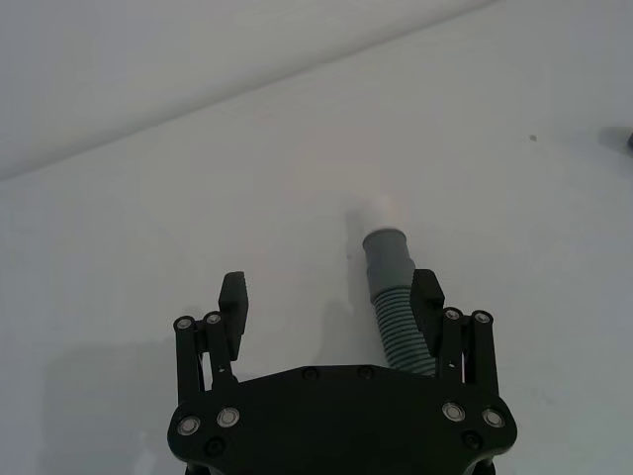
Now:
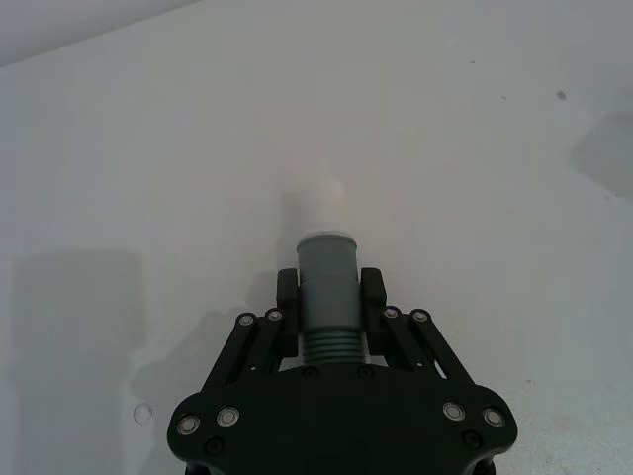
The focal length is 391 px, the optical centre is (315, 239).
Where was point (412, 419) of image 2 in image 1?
on the gripper
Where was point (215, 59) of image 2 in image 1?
[279, 143]
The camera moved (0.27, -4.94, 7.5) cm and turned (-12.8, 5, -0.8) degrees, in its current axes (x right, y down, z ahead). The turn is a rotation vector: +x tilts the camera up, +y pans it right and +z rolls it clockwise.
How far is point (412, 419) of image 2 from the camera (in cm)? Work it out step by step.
Same point in image 1: it moves with the camera, so can't triangulate
Depth ≈ 9.4 cm
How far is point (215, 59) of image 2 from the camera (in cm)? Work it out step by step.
Same point in image 1: (279, 143)
Lens distortion: small
Without the rotation = (279, 143) rotated by (12.8, -5, 0.8) degrees = (242, 40)
Parallax in x = 242 - 215 = 27 px
Pixels from centre = 242 - 315 = -73 px
Depth = (focal length · move right - pixels from centre · move ahead) / parallax = (391 · 0.27 - (-73) · 7.5) / 27 = (105.57 - (-547.5)) / 27 = 653.07 / 27 = 24.2 cm
